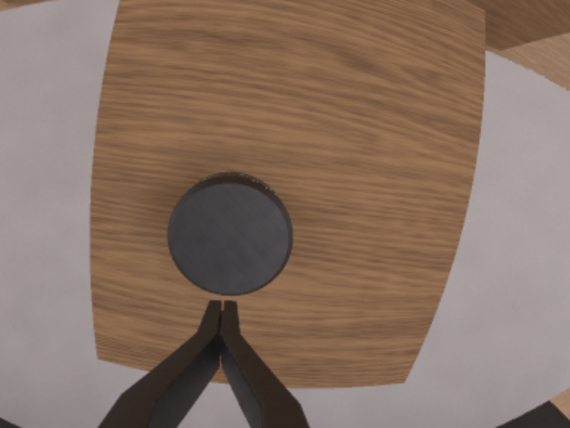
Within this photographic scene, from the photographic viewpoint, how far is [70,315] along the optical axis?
0.771ft

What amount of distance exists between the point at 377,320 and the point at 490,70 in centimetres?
26.0

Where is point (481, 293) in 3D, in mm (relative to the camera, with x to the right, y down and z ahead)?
(217, 90, 291)

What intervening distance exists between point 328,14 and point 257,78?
0.078 metres

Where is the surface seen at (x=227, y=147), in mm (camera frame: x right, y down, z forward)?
(-41, -48, 220)

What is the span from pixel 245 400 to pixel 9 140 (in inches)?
10.91

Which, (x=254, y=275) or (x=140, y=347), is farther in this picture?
(x=140, y=347)

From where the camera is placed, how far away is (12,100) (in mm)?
182

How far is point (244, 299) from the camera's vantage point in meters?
0.251

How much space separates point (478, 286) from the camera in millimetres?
287

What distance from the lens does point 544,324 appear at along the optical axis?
33.6 centimetres

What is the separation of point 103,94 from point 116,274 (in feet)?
0.481

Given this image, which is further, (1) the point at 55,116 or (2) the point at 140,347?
(2) the point at 140,347

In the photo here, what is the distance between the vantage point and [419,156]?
0.242 meters

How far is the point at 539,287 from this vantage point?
31.2cm

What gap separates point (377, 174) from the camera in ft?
0.789
